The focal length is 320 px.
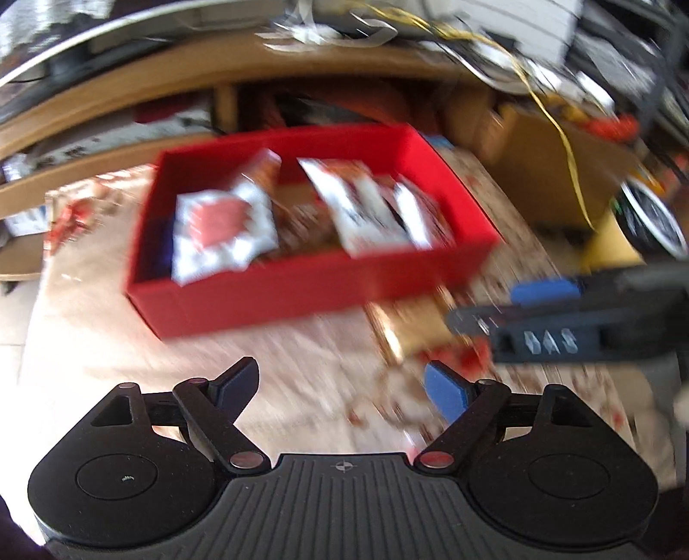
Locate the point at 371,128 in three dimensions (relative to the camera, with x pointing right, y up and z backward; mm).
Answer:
(30, 177, -318)

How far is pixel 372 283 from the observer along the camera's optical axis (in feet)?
0.763

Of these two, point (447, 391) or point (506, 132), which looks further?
point (506, 132)

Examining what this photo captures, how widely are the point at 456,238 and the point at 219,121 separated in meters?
0.326

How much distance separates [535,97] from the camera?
0.379 m

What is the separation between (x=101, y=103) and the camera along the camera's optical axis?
0.237m

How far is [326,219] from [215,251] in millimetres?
111

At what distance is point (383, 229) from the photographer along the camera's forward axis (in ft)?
0.836

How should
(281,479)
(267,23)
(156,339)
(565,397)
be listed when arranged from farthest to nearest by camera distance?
(267,23), (156,339), (565,397), (281,479)

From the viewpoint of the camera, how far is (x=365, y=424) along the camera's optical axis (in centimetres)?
20.9

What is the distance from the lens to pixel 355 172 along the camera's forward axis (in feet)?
0.974

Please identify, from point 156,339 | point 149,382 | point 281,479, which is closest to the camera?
point 281,479

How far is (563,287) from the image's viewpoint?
6.69 inches

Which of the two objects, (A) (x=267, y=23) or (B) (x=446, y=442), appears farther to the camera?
(A) (x=267, y=23)

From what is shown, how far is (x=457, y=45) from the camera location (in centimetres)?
40.1

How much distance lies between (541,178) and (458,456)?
1.898ft

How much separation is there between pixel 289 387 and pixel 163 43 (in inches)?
23.36

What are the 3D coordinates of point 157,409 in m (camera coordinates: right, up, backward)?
(-0.057, -0.036, -0.081)

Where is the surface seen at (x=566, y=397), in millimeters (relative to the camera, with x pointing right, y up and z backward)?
(68, -33, -77)

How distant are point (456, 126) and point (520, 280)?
14.98 inches

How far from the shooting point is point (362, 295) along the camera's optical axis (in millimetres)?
243
